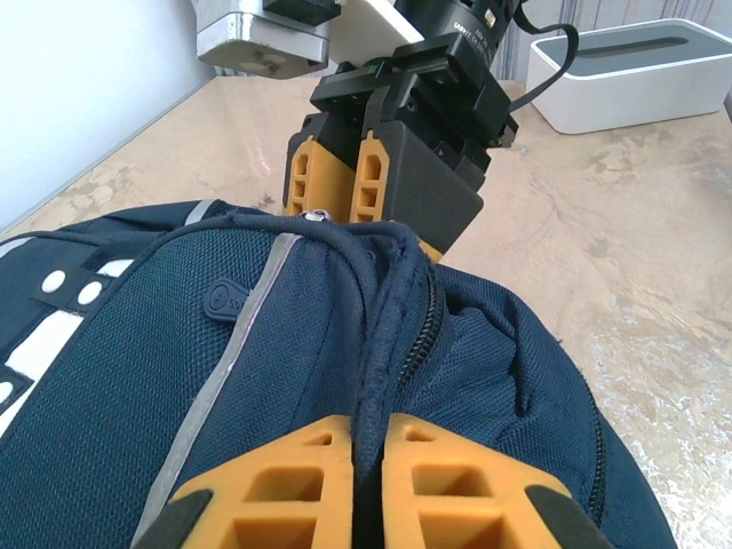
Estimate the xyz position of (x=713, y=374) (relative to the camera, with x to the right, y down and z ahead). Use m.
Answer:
(0.198, 0.056, 0.251)

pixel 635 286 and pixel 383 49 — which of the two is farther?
pixel 635 286

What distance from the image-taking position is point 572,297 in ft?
0.992

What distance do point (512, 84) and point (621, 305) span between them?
403 mm

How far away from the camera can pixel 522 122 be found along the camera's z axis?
1.620 feet

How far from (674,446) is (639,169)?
0.889ft

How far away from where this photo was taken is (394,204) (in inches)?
6.01

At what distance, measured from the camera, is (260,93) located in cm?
66.4

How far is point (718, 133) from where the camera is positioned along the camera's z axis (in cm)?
43.2

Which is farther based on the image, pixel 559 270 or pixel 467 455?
pixel 559 270

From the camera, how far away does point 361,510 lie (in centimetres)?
6.7

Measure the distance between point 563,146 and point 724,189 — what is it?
13.9 centimetres

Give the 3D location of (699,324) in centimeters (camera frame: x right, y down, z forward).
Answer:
(20.9, 3.1, 27.5)

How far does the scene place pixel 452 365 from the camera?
12.2 cm

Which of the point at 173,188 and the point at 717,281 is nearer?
the point at 717,281

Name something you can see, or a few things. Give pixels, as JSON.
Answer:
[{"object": "backpack", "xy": [172, 378]}]

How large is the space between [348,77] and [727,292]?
0.928 feet

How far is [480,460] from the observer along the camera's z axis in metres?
0.071
